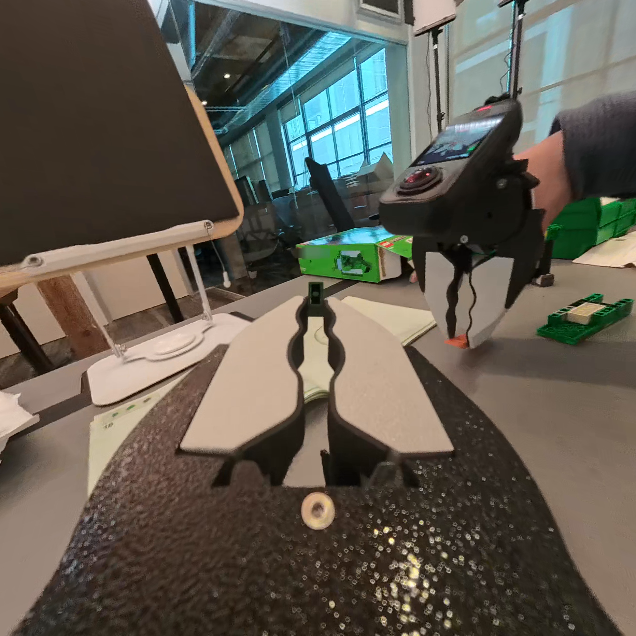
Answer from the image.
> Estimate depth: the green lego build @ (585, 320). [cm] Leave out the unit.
27.4
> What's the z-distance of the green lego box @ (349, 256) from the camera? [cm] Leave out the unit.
56.2
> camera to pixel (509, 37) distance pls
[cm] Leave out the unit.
308.1
